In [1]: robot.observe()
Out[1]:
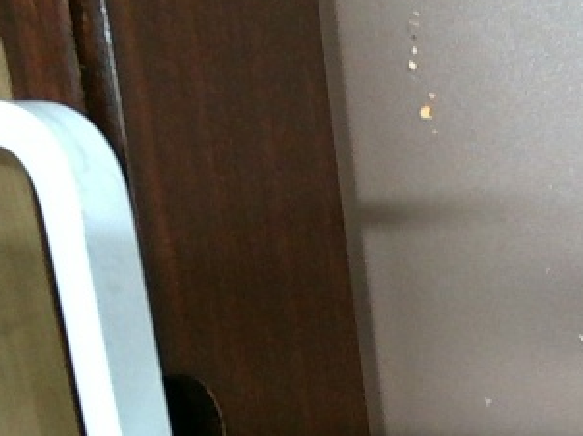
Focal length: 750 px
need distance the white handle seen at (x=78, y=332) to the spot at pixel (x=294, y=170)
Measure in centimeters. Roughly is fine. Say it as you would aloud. Twelve centimetres
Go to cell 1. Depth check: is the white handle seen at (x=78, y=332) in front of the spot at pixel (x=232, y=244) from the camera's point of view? Yes
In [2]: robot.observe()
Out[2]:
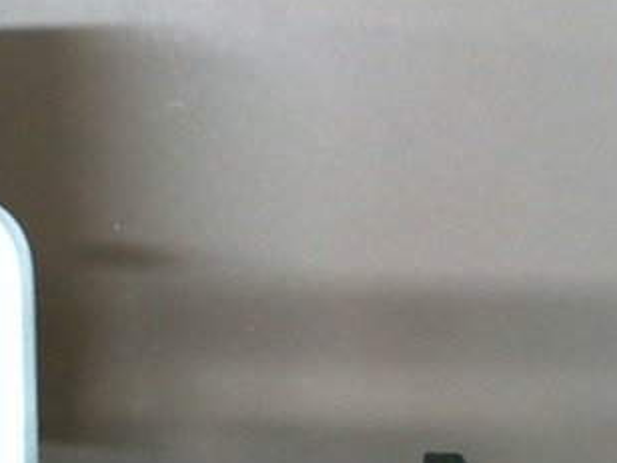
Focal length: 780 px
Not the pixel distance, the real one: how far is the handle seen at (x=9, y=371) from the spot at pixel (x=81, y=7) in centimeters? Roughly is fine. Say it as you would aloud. Nineteen centimetres
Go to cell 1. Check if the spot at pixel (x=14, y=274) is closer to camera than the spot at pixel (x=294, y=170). Yes
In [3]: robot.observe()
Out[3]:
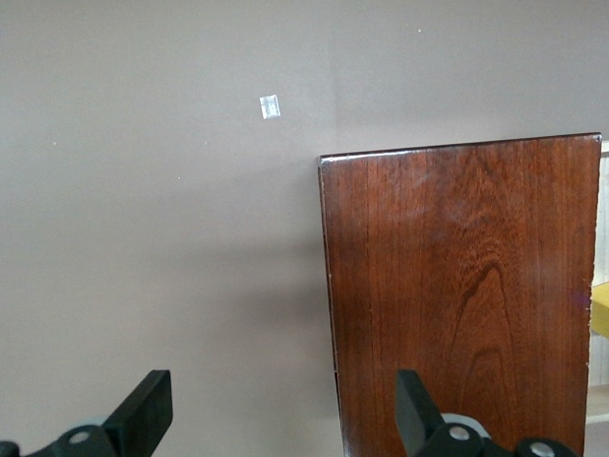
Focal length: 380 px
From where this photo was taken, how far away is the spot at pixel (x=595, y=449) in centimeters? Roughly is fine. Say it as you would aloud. Sixty-three centimetres
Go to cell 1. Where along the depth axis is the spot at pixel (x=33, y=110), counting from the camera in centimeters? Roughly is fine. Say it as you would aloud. Thirteen centimetres
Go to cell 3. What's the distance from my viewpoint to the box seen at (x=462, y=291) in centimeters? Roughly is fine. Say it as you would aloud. Thirty-six centimetres
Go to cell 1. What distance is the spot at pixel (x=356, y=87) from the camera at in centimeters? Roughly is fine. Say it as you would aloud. Twenty-seven centimetres
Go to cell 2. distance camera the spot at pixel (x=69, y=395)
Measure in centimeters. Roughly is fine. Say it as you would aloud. Thirty-three centimetres
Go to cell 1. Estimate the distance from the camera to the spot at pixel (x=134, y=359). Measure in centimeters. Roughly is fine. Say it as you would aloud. Fourteen centimetres
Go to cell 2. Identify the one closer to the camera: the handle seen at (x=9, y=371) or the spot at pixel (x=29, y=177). The handle seen at (x=9, y=371)
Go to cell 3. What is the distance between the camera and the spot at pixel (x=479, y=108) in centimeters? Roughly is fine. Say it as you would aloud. Fifty-four centimetres
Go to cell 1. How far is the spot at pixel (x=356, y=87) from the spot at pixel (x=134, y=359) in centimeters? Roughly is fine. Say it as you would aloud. Sixteen centimetres
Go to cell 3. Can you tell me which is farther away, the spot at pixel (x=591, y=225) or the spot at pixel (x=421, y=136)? The spot at pixel (x=421, y=136)
